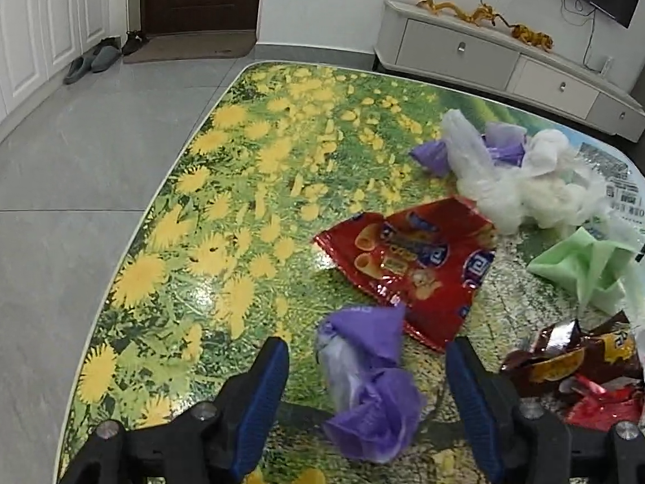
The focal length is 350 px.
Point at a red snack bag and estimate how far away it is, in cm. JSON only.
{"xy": [413, 262], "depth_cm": 16.4}
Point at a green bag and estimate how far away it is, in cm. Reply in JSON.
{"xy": [582, 268], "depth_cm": 17.9}
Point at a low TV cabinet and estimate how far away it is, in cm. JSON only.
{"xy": [515, 65], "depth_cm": 139.6}
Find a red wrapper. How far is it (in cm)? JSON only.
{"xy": [605, 403], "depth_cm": 13.6}
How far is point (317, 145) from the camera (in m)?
0.257
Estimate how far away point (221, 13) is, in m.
1.687
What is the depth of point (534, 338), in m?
0.178
